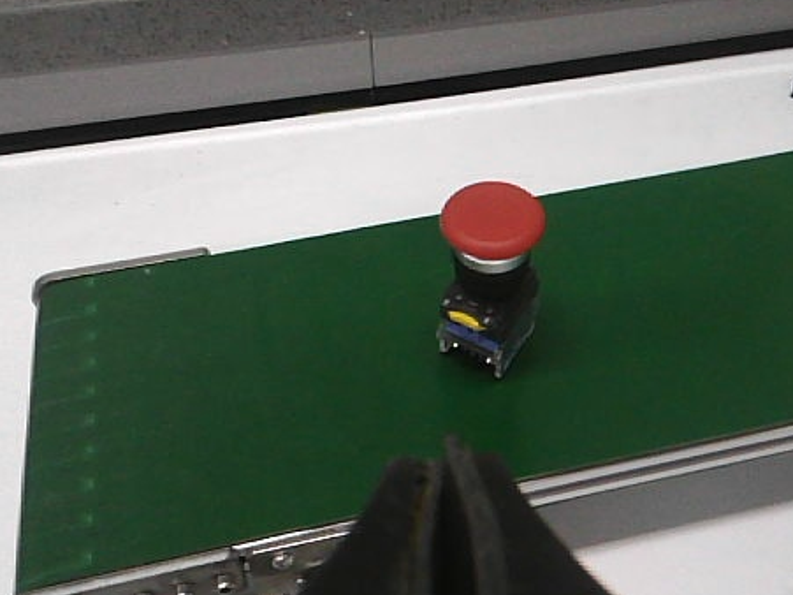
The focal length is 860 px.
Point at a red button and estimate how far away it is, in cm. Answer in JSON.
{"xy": [493, 220], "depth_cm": 30.1}
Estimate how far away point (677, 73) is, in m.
0.608
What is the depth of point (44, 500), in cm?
32.5
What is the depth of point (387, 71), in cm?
58.4
